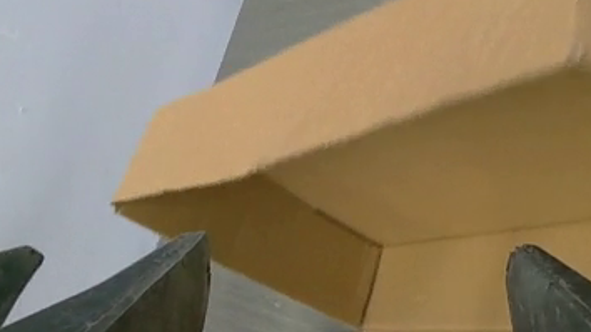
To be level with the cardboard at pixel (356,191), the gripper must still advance 13.4 cm.
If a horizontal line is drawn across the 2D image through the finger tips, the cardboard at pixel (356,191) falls above it.
